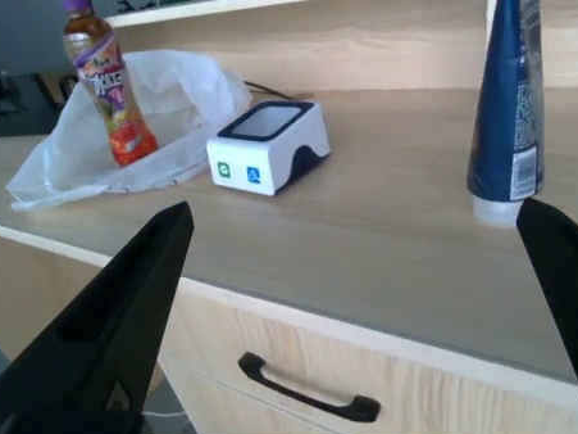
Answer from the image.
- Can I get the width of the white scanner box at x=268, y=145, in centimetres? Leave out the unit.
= 14.4
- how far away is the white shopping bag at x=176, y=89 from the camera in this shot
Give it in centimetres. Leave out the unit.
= 68.9
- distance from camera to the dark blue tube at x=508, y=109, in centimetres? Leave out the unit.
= 27.6
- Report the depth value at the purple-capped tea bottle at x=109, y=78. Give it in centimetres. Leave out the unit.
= 54.9
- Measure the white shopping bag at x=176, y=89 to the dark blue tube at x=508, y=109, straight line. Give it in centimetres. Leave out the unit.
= 57.3
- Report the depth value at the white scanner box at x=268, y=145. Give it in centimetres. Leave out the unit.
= 42.3
